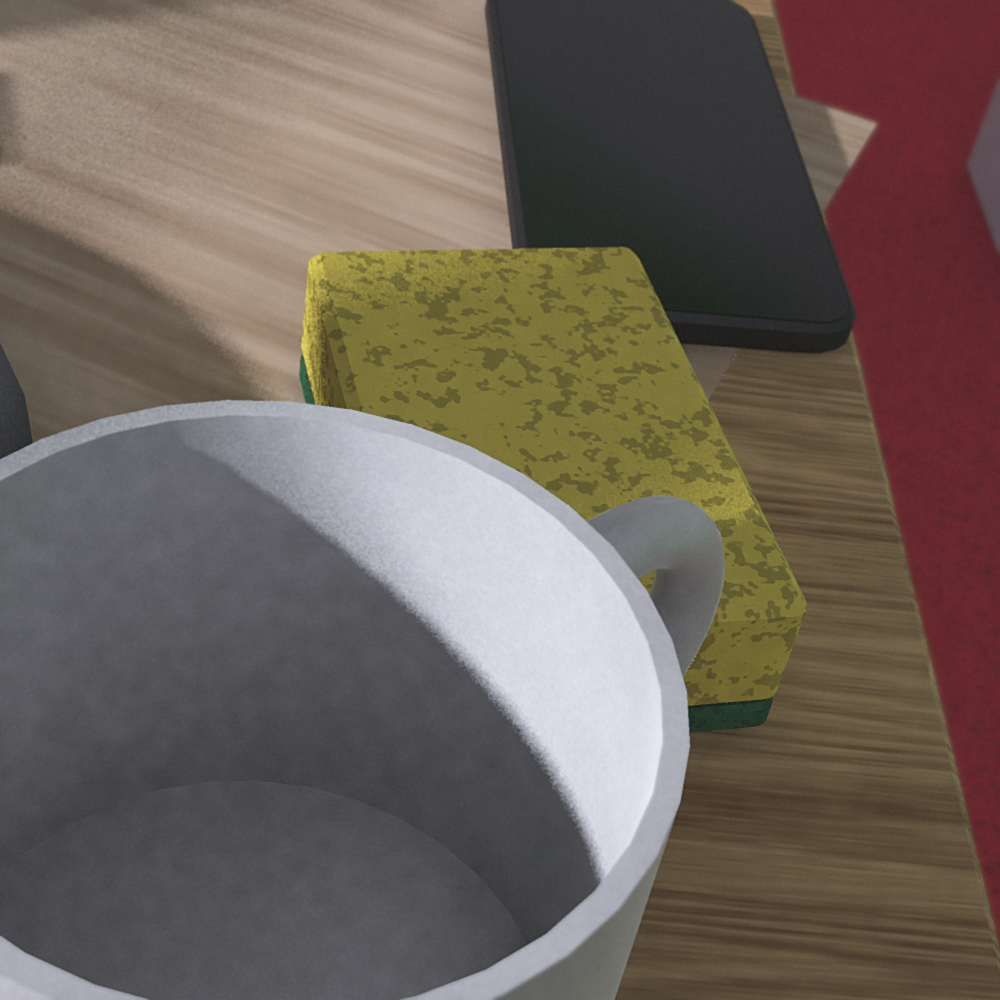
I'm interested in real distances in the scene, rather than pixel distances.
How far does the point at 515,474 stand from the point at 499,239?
18.4cm

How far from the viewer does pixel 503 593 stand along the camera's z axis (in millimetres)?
234

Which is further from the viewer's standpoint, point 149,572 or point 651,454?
point 651,454

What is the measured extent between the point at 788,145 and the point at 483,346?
0.479 ft

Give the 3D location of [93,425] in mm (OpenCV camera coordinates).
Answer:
(-50, -9, 221)

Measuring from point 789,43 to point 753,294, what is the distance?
1849mm

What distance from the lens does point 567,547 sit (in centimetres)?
22.0

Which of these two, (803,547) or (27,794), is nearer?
(27,794)

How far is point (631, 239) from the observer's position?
39.4 cm

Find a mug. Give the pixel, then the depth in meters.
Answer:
[331,713], 0.263 meters

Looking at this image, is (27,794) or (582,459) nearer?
(27,794)

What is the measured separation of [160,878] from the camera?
10.21 inches

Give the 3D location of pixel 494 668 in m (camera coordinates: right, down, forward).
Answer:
(-0.001, 0.023, 0.242)

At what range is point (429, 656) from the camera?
0.818 ft

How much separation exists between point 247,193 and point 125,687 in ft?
0.577

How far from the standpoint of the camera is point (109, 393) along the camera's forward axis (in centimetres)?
34.3

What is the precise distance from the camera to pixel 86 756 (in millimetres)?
257

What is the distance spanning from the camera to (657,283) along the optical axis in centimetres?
38.2
